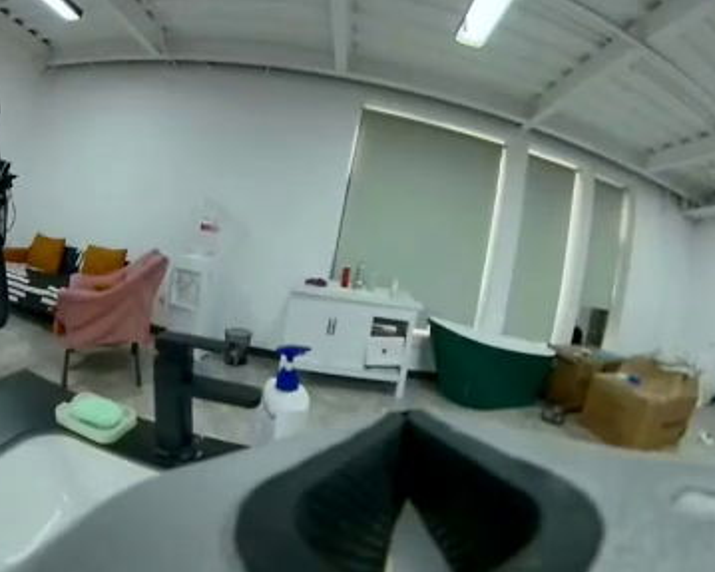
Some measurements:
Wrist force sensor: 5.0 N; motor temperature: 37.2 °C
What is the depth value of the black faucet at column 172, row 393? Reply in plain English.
It's roughly 38 cm from the lens.

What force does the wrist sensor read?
5.0 N

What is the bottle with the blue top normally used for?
It is used to dispense a liquid, such as soap, by pressing the pump.

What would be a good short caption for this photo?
Wrist-camera view of a bright white room

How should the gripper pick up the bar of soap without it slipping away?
Grip it gently and evenly

